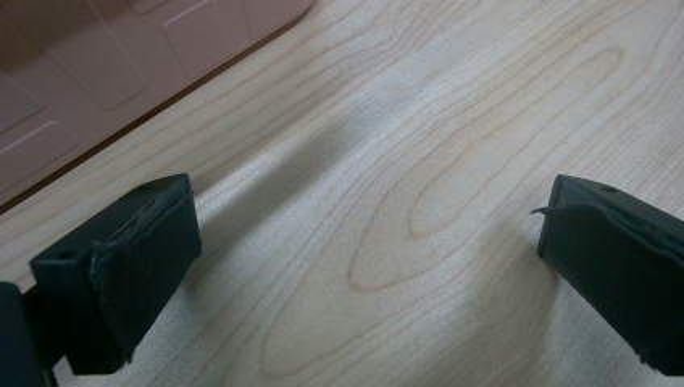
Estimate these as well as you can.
The surface at <407, 279> nearer to the lens than the surface at <605, 289>?
Answer: no
The surface at <554, 210> nearer to the lens than the surface at <471, 173>?
Answer: yes
How far does the camera sit from the surface at <529, 263>? (Unit: cm)
Answer: 9.4 cm.
Please estimate how far the surface at <407, 279> lies from the surface at <605, 289>. (Unit: cm)
Answer: Roughly 4.2 cm in a straight line.
Looking at this photo, what's the depth of the surface at <212, 324>? (Unit: cm)
Answer: 8.8 cm.
